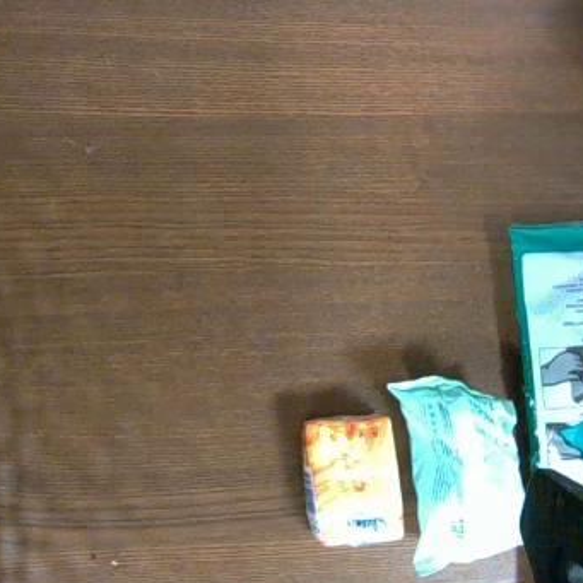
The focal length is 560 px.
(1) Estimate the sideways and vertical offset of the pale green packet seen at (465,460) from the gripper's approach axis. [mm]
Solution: right: 123 millimetres / down: 148 millimetres
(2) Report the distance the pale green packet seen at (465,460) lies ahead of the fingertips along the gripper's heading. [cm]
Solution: 17.9 centimetres
